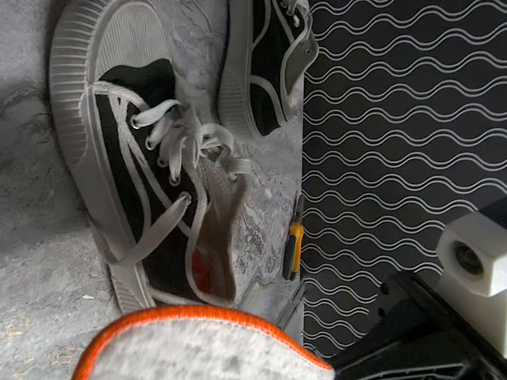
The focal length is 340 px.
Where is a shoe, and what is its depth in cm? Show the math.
Pixel: (142, 154)
Edges: (74, 179), (220, 125)
Apparent span = sqrt((220 - 74)^2 + (179 - 125)^2) = 156 px
Actual span ≈ 10.2 cm
Depth = focal length * actual span / apparent span = 340 * 10.2 / 156 = 22.2 cm
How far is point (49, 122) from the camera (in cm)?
21.6
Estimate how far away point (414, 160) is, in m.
0.680
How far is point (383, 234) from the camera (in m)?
0.736
